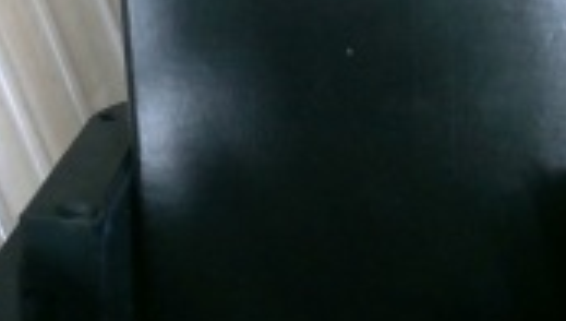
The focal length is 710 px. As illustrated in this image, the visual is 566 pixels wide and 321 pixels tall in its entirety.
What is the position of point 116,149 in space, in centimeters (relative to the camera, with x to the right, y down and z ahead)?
(-2.0, -0.2, 8.7)

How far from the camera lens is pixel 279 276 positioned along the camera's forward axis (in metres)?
0.080

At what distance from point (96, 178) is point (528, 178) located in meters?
0.048

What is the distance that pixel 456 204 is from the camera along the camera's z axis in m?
0.079

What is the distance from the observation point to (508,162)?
0.258 feet

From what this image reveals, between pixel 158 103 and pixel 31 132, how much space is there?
6.0 centimetres

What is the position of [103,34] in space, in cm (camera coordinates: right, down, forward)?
(-3.3, -2.3, 12.8)

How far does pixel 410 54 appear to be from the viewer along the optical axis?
0.253ft

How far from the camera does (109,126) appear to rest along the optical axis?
0.094 metres

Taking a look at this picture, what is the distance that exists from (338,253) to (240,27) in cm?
2.7

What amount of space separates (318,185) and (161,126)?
1.8 cm

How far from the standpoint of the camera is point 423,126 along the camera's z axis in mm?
78

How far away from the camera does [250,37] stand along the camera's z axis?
77mm

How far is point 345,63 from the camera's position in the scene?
0.253ft

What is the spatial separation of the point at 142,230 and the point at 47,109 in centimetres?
5.8

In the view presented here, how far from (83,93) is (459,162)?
0.076m

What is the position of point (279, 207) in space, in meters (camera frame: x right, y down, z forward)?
(0.000, 0.005, 0.079)

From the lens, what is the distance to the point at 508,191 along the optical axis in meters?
0.079
